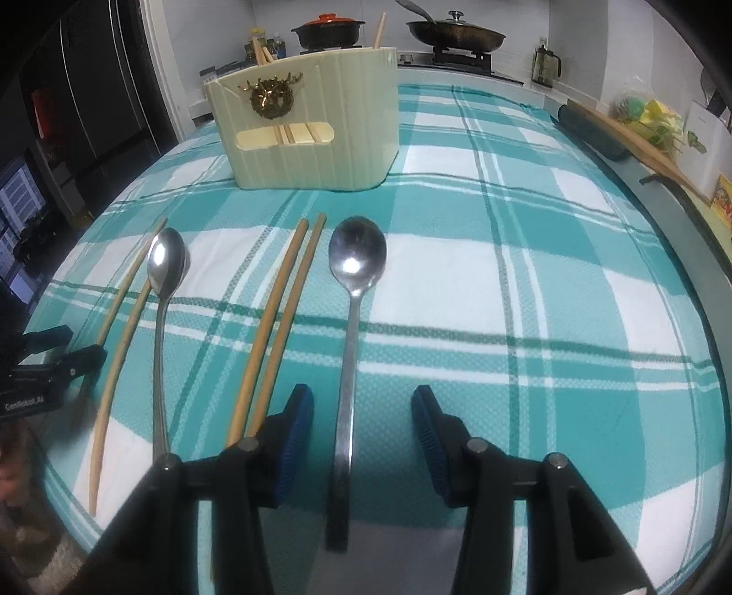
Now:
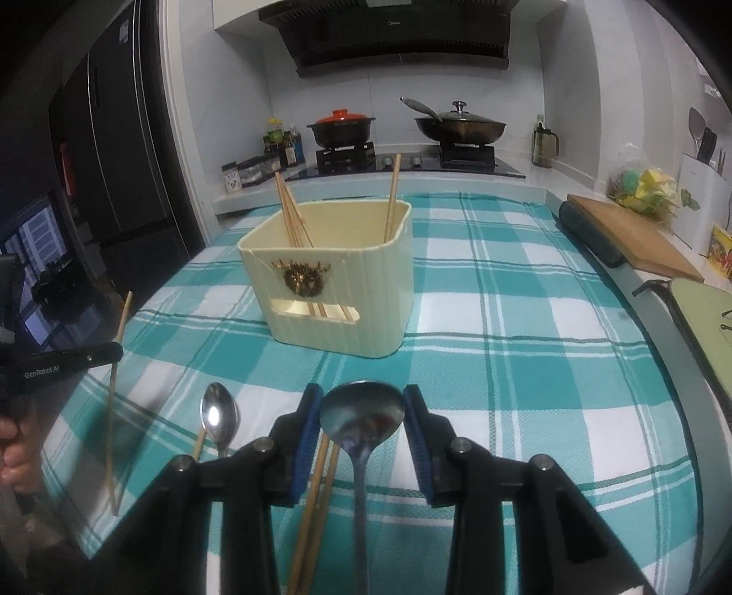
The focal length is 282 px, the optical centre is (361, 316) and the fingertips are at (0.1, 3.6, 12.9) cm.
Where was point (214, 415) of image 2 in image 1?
[159, 253]
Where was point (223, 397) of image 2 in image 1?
[171, 236]
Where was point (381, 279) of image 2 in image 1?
[360, 90]
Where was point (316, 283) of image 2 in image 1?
[285, 99]
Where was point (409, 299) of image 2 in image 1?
[394, 148]
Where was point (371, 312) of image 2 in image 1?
[349, 128]
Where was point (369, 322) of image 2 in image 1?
[347, 140]
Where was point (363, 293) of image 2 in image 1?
[338, 102]
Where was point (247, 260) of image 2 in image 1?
[213, 96]
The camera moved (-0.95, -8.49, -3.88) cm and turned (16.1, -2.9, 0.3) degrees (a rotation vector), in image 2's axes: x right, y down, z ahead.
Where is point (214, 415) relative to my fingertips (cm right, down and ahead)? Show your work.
Same point in image 1: (159, 253)
Lens distortion: too large to triangulate
Depth by eye ≈ 22.6 cm
Right of the camera ≈ -13.7 cm
Down from the camera ≈ 9.3 cm
Offset = (right, down, depth) - fingertips = (-13.7, 9.3, 22.6) - (0.1, 3.6, 12.9) = (-13.8, 5.7, 9.7) cm
Between the fingers? no
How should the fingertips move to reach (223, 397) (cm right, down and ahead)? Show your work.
Same point in image 1: (171, 236)
Lens distortion: too large to triangulate
Depth by eye ≈ 24.0 cm
Right of the camera ≈ -13.3 cm
Down from the camera ≈ 7.9 cm
Offset = (right, down, depth) - fingertips = (-13.3, 7.9, 24.0) - (0.1, 3.6, 12.9) = (-13.4, 4.3, 11.1) cm
Between the fingers? no
